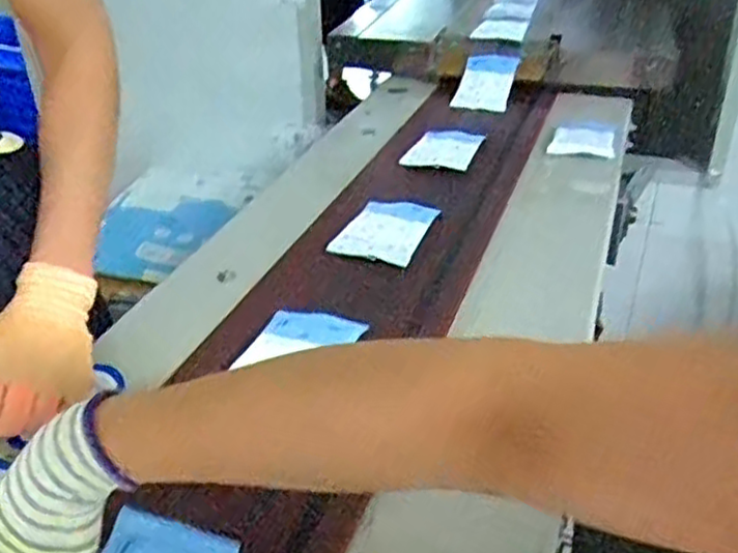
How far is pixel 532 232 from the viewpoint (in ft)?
3.591

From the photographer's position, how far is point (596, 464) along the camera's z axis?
297 mm

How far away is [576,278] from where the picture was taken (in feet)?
3.754

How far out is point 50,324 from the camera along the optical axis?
0.571m

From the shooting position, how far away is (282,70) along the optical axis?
1410 mm

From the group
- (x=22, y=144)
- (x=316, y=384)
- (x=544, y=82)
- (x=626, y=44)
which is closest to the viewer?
(x=316, y=384)

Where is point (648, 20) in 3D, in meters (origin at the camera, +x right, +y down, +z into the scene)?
(0.479, -0.440, 1.274)

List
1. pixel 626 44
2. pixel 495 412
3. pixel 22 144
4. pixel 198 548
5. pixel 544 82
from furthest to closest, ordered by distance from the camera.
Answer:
1. pixel 626 44
2. pixel 544 82
3. pixel 22 144
4. pixel 198 548
5. pixel 495 412

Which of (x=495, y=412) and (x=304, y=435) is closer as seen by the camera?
(x=495, y=412)

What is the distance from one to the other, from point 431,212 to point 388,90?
0.396 meters

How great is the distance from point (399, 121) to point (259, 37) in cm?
46.6

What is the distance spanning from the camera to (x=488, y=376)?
1.053 ft

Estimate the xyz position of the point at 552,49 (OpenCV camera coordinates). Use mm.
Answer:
(274, -339, 1107)

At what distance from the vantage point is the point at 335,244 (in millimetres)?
778

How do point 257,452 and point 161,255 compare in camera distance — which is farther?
point 161,255

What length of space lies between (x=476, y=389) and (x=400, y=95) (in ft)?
2.796

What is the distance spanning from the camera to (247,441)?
0.365 m

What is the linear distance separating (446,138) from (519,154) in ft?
0.338

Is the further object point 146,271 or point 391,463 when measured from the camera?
point 146,271

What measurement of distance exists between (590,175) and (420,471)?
756mm

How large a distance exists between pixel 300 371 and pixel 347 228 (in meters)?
0.438

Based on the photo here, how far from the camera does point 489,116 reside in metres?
1.172

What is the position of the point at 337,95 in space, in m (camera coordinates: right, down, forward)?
(-0.121, -0.690, 2.831)
